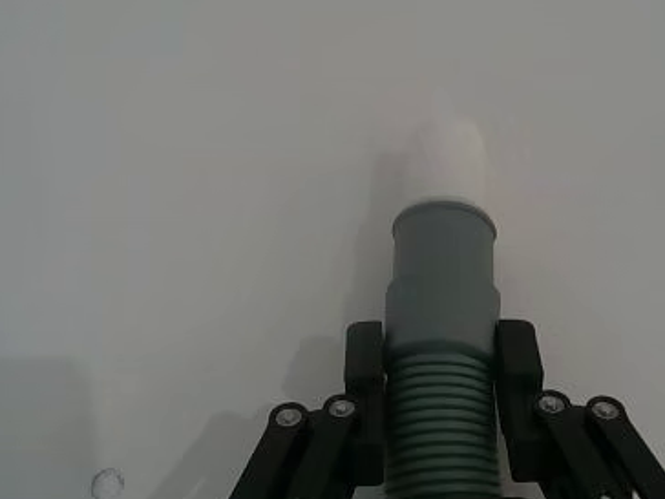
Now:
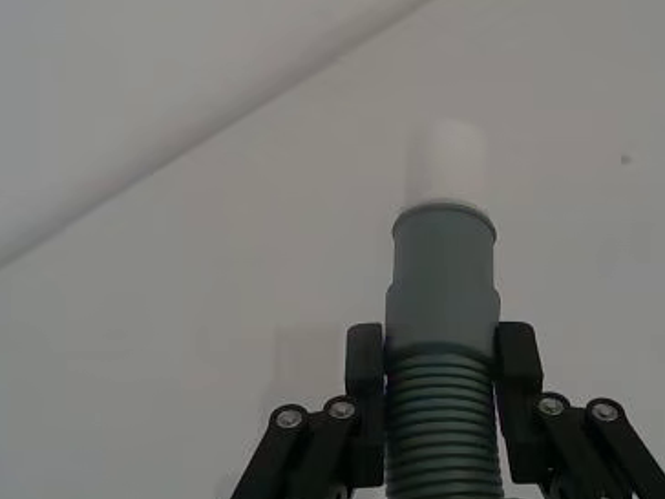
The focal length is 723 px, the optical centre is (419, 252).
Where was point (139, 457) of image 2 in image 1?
[98, 186]
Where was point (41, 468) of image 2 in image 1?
out of view
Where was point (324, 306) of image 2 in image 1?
[364, 69]
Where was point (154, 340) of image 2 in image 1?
[148, 58]
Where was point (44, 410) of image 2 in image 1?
out of view
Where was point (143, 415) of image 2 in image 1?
[114, 139]
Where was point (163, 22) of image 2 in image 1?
out of view
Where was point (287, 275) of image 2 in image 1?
[329, 23]
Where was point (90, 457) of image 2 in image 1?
[39, 171]
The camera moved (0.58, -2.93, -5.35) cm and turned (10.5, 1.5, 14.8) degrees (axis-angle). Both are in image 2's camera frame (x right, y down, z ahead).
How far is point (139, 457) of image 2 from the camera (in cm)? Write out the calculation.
Match in image 1: (98, 186)
Lens distortion: small
With the camera's turn undone = (98, 186) rotated by (-10.5, -1.5, -14.8) degrees = (83, 406)
Disparity in x = 83 - 139 = -56 px
Pixels from centre = 83 - 419 = -336 px
Depth = (focal length · move right - pixels from centre · move ahead) / disparity = (723 · 0.58 - (-336) · (-5.35)) / (-56) = (419.34 - 1797.6) / (-56) = -1378.26 / (-56) = 24.6 cm
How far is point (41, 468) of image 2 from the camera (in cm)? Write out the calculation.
Match in image 1: out of view, so can't triangulate
Depth ≈ 24.5 cm
